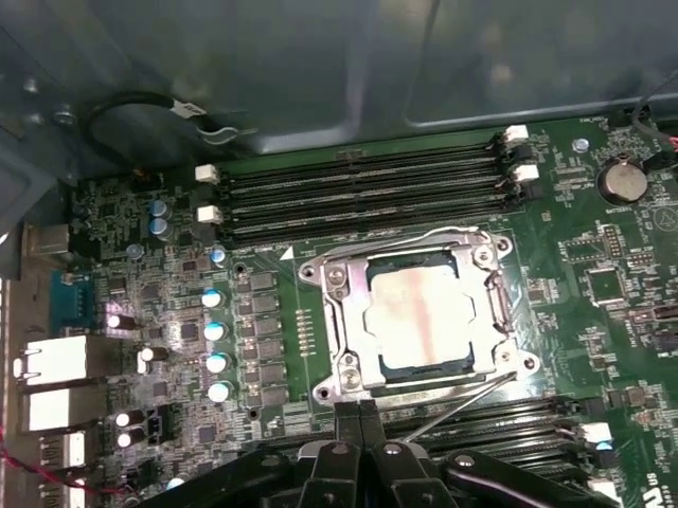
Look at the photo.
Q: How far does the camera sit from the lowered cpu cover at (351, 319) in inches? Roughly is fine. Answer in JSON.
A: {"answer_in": 7}
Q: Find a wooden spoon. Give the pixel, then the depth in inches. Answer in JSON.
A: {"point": null, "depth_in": null}
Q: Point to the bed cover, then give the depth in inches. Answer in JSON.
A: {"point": null, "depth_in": null}
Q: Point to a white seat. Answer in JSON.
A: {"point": null}
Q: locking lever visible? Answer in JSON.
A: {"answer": true}
